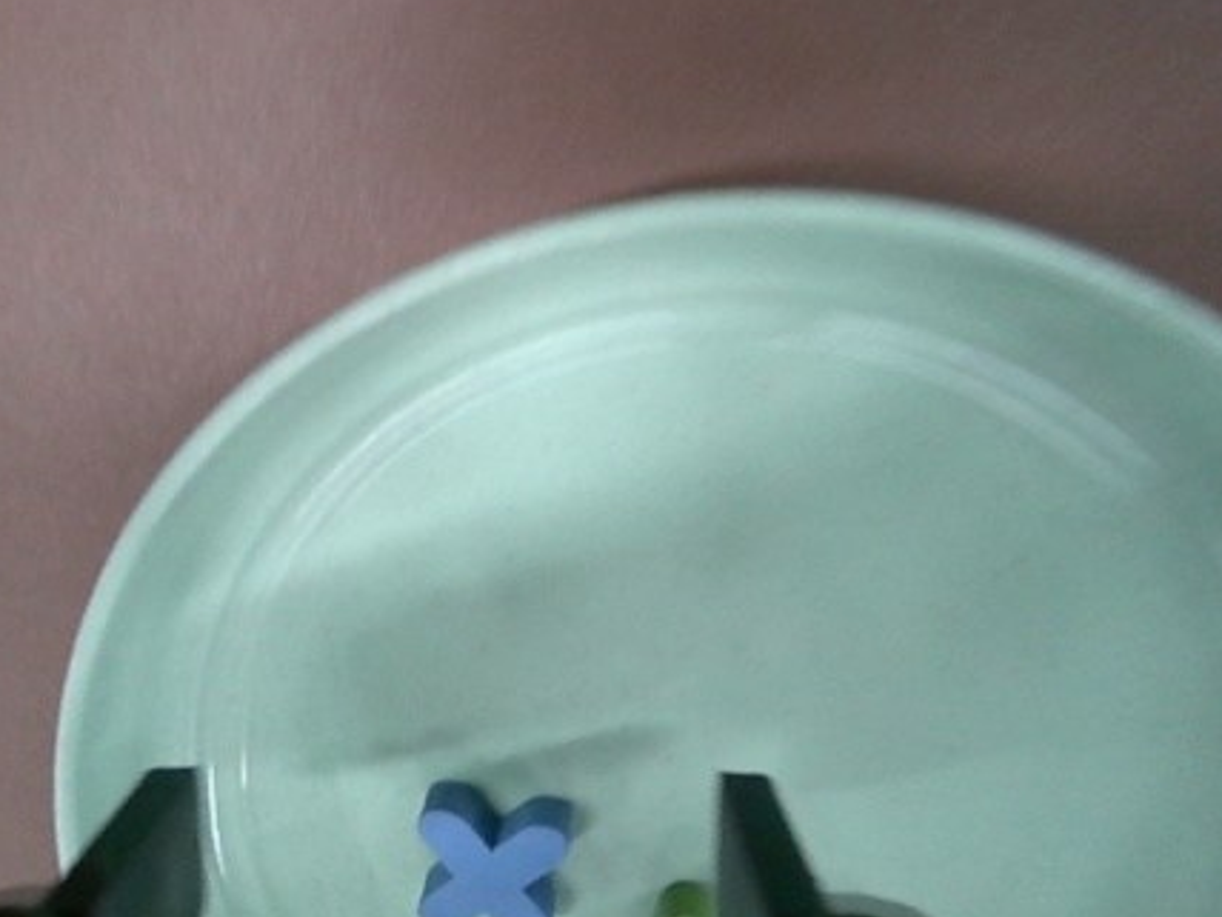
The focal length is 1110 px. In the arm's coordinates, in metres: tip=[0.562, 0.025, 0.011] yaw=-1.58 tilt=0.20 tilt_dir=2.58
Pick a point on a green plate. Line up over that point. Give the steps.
Green plate: pixel (975, 481)
Where the gripper would land: (467, 810)
Error right in the image: about 0.073 m
Error up in the image: about 0.055 m
Image right, in the arm's axes = (cos(yaw), sin(yaw)) = (cos(-1.58), sin(-1.58)) = (-0.009, -1.000)
Image up, in the arm's axes = (-sin(yaw), cos(yaw)) = (1.000, -0.009)
Move = error right * image right + error up * image up = 0.073 * (-0.009, -1.000) + 0.055 * (1.000, -0.009) = (0.054, -0.073) m
New position = tip + move = (0.562, 0.025) + (0.054, -0.073) = (0.616, -0.048) m
Length of the move = sqrt(0.054^2 + (-0.073)^2) = 0.091 m
Lined up before moving (within 0.02 m)? 0.091 >= 0.02, so no
